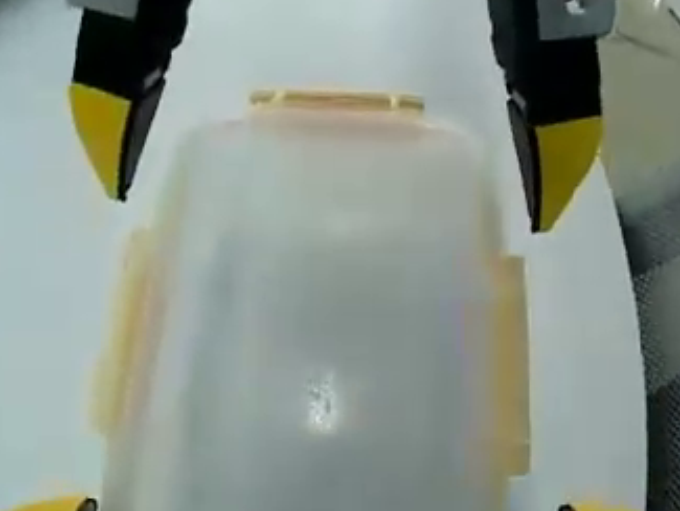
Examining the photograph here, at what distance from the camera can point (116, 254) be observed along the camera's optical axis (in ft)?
0.679

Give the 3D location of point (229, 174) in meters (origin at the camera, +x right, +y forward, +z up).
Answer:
(-0.058, 0.226, 0.043)

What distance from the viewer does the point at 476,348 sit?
18.5 centimetres

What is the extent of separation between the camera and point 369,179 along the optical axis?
0.224 m

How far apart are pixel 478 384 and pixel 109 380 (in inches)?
6.53

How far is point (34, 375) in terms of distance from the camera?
178 millimetres

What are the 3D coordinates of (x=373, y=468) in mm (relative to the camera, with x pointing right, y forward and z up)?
(14, 163, -85)

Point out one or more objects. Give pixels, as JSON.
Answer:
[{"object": "clear plastic container", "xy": [308, 392]}]

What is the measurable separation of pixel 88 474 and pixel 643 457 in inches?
10.34

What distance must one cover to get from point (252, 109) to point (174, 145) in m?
0.049

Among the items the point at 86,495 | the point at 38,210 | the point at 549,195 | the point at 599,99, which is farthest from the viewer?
the point at 38,210

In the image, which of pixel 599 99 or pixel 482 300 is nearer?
pixel 599 99

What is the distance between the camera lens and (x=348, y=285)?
198mm

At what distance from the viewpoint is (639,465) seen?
159 millimetres

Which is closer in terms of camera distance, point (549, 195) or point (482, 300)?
point (549, 195)

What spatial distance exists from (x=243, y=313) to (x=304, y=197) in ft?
0.213

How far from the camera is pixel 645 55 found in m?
1.650

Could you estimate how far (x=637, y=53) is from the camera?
5.416ft
